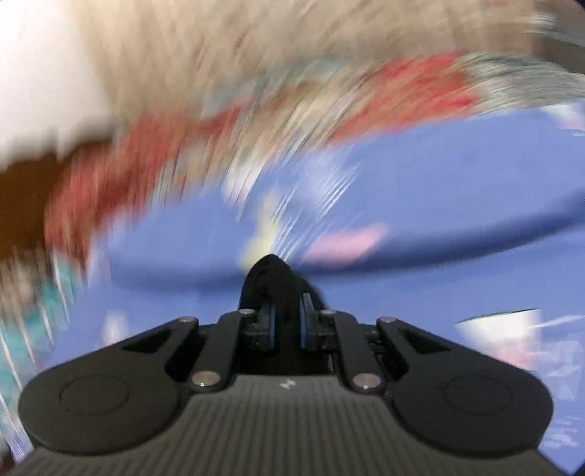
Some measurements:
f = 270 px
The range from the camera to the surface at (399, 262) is 318 millimetres.
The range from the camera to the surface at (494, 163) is 280 millimetres.
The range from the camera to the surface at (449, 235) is 283 millimetres.
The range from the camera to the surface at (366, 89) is 538 millimetres.
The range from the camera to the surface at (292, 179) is 419 millimetres.
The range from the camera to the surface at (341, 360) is 64 millimetres.
